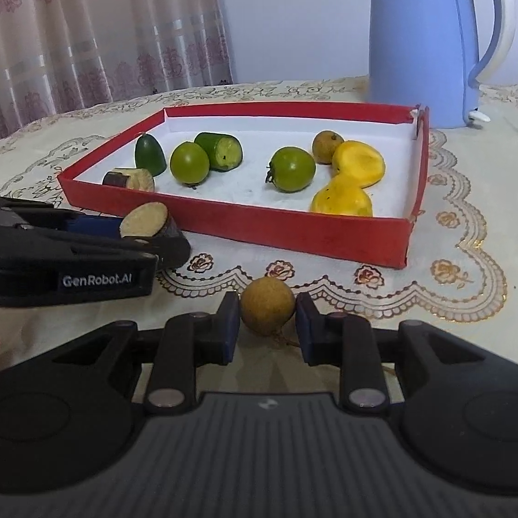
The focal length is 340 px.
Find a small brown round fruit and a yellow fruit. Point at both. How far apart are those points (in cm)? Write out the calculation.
Small brown round fruit: pixel (268, 301), depth ≈ 13.4 cm
Yellow fruit: pixel (357, 160), depth ≈ 25.0 cm
Gap across the image ≈ 10.2 cm
Depth gap = 25.0 - 13.4 = 11.6 cm
Straight-line distance = √(gap across the image² + depth gap²) = √(10.2² + 11.6²) = 15.4 cm
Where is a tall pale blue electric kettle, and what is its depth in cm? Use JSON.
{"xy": [424, 42], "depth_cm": 31.5}
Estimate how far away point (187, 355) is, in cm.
7.2
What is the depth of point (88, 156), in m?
0.327
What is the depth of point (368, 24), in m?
0.920
